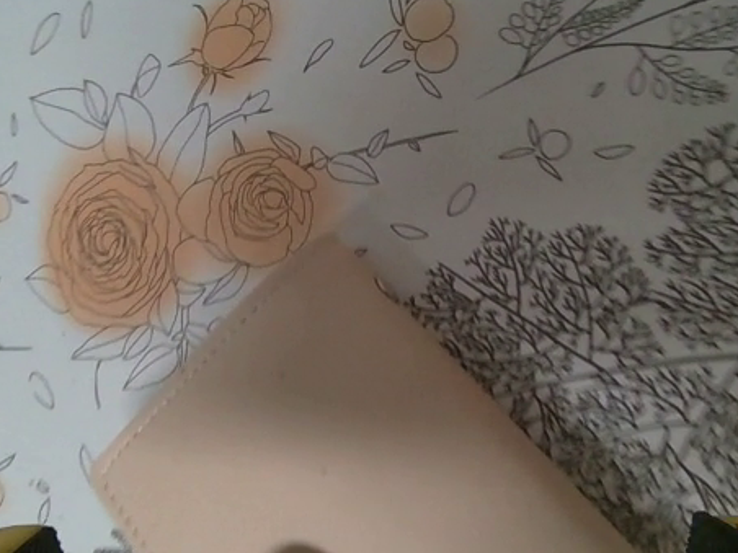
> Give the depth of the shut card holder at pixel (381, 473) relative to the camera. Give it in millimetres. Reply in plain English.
The depth of the shut card holder at pixel (381, 473) is 117mm.
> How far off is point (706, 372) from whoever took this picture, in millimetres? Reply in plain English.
From the viewpoint of this photo, point (706, 372) is 112mm away.
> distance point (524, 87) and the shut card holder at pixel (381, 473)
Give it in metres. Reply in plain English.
Between point (524, 87) and the shut card holder at pixel (381, 473), the distance is 0.079m.
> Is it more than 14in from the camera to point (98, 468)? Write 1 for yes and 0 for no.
0
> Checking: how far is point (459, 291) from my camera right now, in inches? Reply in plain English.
From where the picture was taken, point (459, 291) is about 5.0in away.
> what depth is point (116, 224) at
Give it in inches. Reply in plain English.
From where the picture was taken, point (116, 224) is about 6.1in away.
